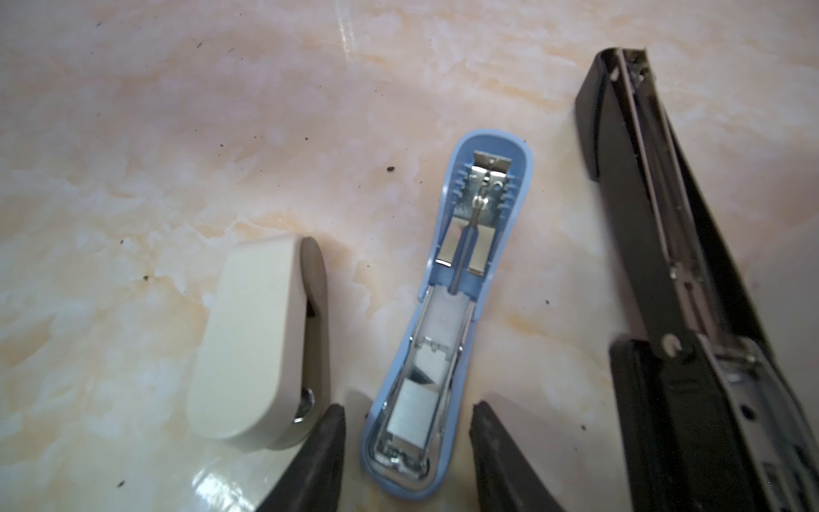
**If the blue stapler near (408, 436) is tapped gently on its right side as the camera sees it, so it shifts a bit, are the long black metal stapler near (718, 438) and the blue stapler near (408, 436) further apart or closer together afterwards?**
Further apart.

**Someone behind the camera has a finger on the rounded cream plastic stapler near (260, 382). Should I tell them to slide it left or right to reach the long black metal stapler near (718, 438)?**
Right.

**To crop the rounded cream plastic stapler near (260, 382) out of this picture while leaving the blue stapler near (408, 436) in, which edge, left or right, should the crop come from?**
Left.

